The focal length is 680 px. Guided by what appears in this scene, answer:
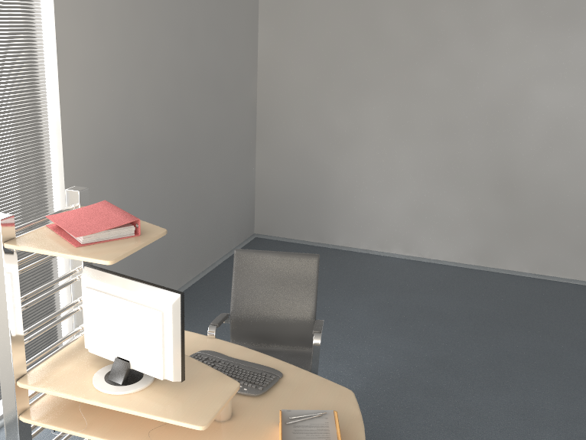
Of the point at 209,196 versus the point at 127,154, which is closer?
the point at 127,154

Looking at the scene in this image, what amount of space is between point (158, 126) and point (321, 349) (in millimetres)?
2082

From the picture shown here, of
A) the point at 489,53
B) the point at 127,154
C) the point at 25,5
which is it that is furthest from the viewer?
the point at 489,53

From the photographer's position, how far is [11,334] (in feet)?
8.84

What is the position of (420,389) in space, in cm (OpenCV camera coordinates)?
(84, 112, 447)

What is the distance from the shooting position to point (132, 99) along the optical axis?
15.8 ft

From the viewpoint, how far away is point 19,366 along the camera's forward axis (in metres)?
2.77

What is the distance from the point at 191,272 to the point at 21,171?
2341 millimetres

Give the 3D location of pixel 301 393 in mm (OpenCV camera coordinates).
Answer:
(36, 768, 3017)

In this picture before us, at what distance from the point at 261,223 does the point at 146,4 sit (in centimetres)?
305

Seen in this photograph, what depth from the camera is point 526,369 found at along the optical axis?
4.76m

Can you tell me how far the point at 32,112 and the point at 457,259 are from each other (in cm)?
429

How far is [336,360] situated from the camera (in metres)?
4.82

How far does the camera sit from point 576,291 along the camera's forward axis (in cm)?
617

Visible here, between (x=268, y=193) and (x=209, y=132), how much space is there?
1.36 meters

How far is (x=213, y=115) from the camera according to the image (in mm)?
6082

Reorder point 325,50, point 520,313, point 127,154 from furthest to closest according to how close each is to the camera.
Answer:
1. point 325,50
2. point 520,313
3. point 127,154

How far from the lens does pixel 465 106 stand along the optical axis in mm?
6300

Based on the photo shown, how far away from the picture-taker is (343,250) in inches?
278

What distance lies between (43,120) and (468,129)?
12.8 feet

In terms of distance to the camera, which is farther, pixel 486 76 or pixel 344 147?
pixel 344 147

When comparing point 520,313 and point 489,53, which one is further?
point 489,53

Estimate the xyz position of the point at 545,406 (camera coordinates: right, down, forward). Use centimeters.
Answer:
(161, 119, 431)
